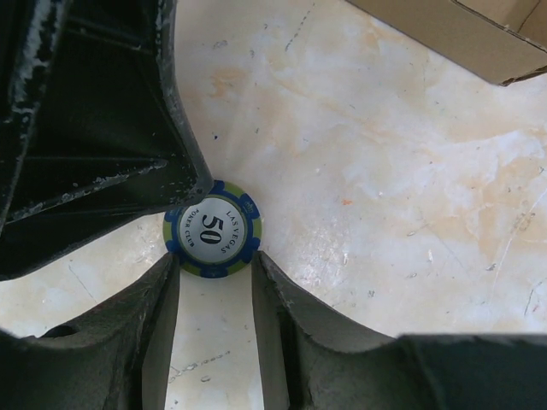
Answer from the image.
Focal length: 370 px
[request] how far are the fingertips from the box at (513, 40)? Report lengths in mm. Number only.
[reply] 125
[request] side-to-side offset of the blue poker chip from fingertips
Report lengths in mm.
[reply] 2 to the left
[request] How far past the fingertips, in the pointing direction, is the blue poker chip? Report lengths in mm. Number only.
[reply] 8
